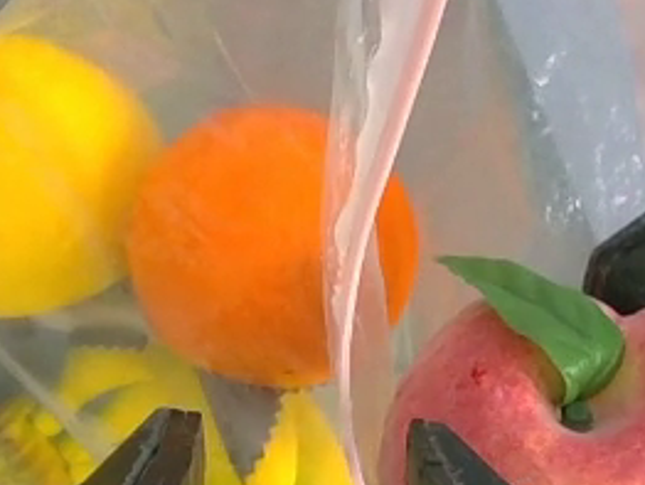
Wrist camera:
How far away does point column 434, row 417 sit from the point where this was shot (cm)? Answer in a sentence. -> The estimated depth of point column 434, row 417 from the camera is 16.9cm.
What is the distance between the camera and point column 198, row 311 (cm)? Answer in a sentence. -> In this image, the depth of point column 198, row 311 is roughly 24.1cm.
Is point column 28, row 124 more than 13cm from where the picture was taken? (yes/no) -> yes
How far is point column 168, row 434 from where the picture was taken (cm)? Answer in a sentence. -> The distance between the lens and point column 168, row 434 is 12.8cm.
